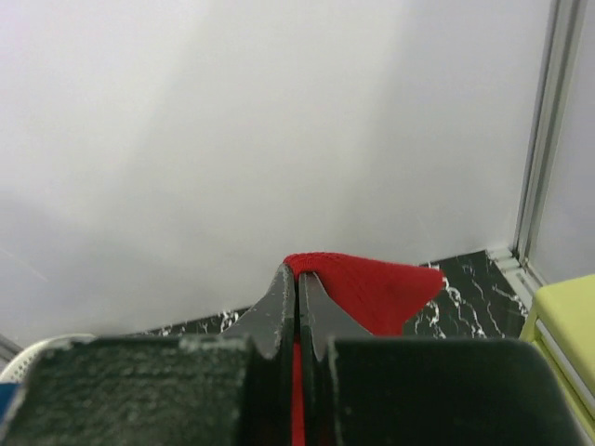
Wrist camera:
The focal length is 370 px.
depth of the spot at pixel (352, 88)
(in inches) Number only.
21.1
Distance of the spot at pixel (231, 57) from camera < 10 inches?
no
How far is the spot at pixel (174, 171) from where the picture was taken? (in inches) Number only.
23.6
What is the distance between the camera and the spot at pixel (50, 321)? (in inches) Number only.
32.2
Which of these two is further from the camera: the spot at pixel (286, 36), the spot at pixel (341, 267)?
spot at pixel (286, 36)
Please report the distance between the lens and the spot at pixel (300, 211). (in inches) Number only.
26.6
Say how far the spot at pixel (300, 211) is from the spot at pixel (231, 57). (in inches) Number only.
11.4
